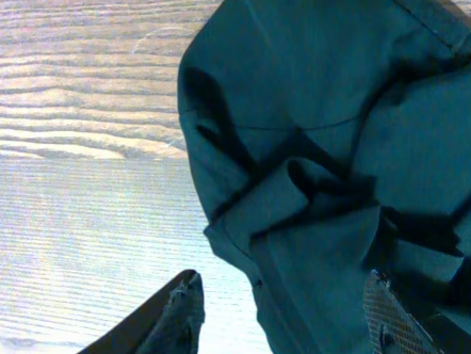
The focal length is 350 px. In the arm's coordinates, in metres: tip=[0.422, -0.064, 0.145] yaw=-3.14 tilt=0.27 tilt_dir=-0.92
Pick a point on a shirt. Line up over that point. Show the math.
Shirt: pixel (368, 132)
Where the gripper would land: (318, 167)
Error right in the picture ≈ 0.031 m
Error up in the picture ≈ 0.023 m
Picture right, in the arm's axes = (cos(yaw), sin(yaw)) = (cos(-3.14), sin(-3.14)) = (-1.000, -0.002)
Picture up, in the arm's axes = (-sin(yaw), cos(yaw)) = (0.002, -1.000)
Move = error right * picture right + error up * picture up = 0.031 * (-1.000, -0.002) + 0.023 * (0.002, -1.000) = (-0.031, -0.023) m
Goal = tip + move = (0.422, -0.064) + (-0.031, -0.023) = (0.391, -0.087) m
Length of the move = sqrt((-0.031)^2 + (-0.023)^2) = 0.039 m
Already lined up (within 0.02 m)? 0.039 >= 0.02, so no
